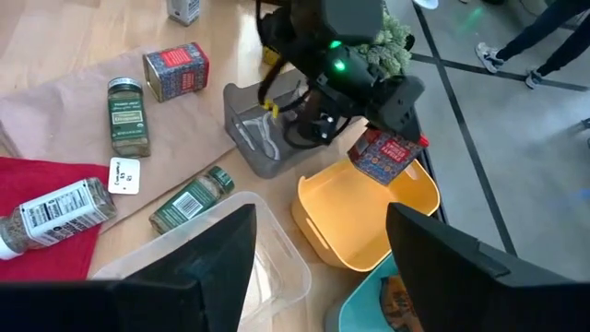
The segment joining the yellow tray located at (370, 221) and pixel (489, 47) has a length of 2.788 m.
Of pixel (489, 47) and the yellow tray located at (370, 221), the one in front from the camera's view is the yellow tray located at (370, 221).
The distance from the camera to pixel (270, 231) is 0.398 m.
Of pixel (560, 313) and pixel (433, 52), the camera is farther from pixel (433, 52).
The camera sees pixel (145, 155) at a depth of 0.409 m.
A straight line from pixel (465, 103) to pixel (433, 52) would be 0.496 m long.
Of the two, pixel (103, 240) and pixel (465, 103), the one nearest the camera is pixel (103, 240).
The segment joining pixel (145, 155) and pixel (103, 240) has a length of 0.118 m.
